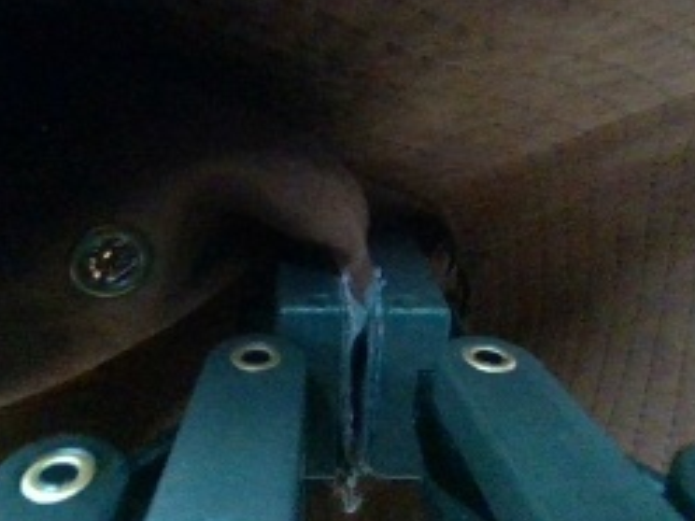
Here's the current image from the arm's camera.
Question: which of the spot at pixel (323,415) and the spot at pixel (144,469) does the camera see from farther away
Answer: the spot at pixel (323,415)

Question: I'd like the distance from the camera to the spot at pixel (528,443). Round it.
Answer: 7cm

Question: Distance from camera: which is greater, the spot at pixel (404,362) or the spot at pixel (262,460)?
Answer: the spot at pixel (404,362)

Question: What's the depth of the spot at pixel (525,441) in this frame? Round it.
Answer: 7cm

Question: Tell me if the spot at pixel (110,460) is nearer to the camera than 3cm. Yes or no?
Answer: no

